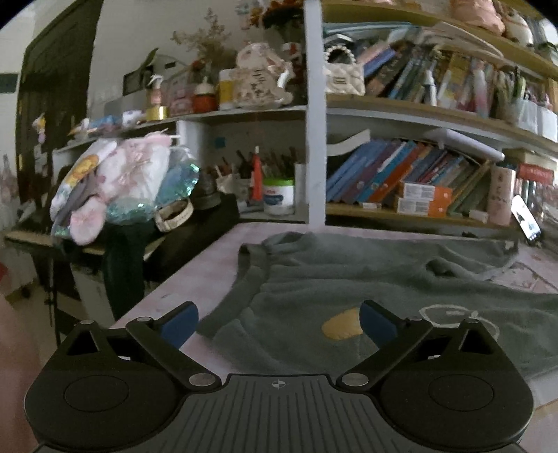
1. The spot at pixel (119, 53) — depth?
Around 0.875m.
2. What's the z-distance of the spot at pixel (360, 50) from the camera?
Around 0.530m.
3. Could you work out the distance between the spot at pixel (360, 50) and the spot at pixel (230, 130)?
Around 0.566m.
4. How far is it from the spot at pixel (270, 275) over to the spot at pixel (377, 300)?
Around 0.139m.
